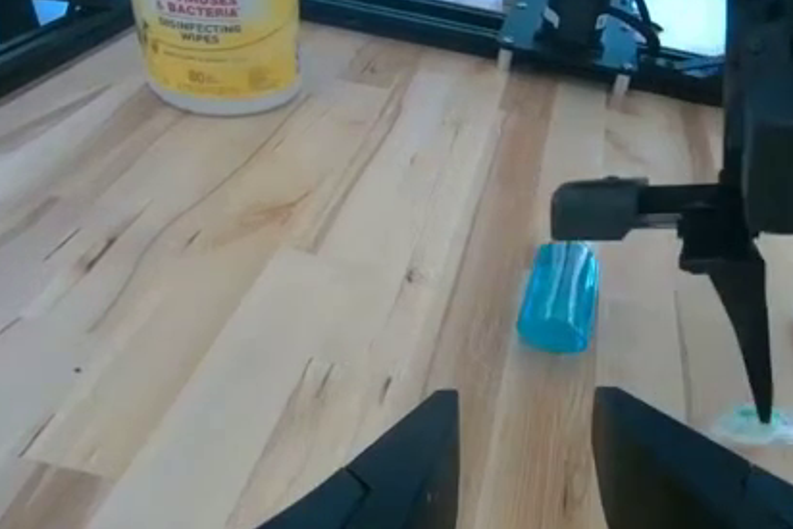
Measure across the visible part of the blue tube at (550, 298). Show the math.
True span ≈ 3.9 cm
Endpoints: (522, 298), (597, 298)
Span in the image = 597 - 522 = 75 px
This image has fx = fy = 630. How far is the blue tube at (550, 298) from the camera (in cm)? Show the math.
Distance = focal length * true span / span in the image = 630 * 3.9 / 75 = 32.8 cm
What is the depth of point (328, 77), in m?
0.495
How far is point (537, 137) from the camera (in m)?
0.471
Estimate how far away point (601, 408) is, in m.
0.101
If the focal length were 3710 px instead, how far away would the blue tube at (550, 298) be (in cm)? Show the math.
Distance = focal length * true span / span in the image = 3710 * 3.9 / 75 = 192.9 cm
